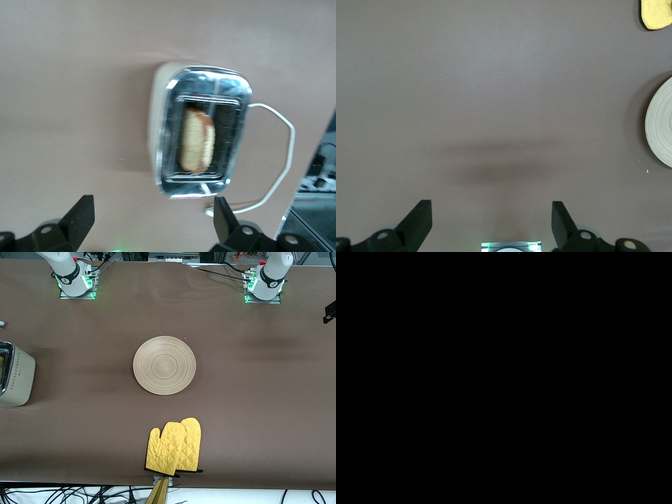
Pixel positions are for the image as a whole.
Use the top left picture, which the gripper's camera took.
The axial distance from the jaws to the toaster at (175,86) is 17 cm.
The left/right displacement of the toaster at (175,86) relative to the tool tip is 2 cm right.
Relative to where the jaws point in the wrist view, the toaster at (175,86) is 10 cm up.
